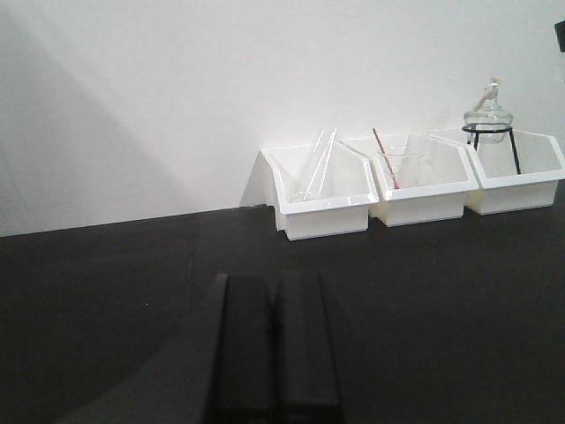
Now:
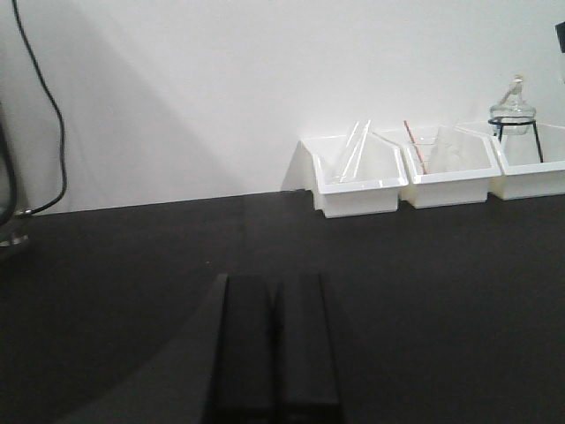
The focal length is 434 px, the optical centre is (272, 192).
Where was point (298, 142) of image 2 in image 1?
[258, 153]
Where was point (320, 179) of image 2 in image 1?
[282, 198]
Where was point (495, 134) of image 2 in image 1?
[470, 142]
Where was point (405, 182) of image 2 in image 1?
[376, 198]
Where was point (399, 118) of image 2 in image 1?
[367, 126]
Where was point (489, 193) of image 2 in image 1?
[465, 208]
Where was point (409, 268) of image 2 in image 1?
[384, 305]
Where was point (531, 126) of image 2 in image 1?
[507, 134]
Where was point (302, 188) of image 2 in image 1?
[263, 203]
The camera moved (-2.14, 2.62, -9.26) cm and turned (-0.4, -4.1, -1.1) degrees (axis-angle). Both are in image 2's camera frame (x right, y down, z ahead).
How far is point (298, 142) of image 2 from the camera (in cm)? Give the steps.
Same point in image 1: (258, 153)
Lens distortion: small
Corrected for the turn = (258, 153) rotated by (0.4, 4.1, 1.1) degrees = (290, 150)
Parallax in x = 290 - 298 = -8 px, too small to triangulate
Depth by eye ≈ 94.4 cm
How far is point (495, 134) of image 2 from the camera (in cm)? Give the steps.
Same point in image 1: (470, 142)
Lens distortion: small
Corrected for the turn = (470, 142) rotated by (0.4, 4.1, 1.1) degrees = (510, 141)
Parallax in x = 510 - 495 = 15 px
Pixels from centre = 510 - 272 = 238 px
Depth = (focal length · move right - pixels from centre · move ahead) / parallax = (434 · (-2.14) - 238 · (-9.26)) / 15 = (-928.76 - (-2203.88)) / 15 = 1275.12 / 15 = 85.0 cm
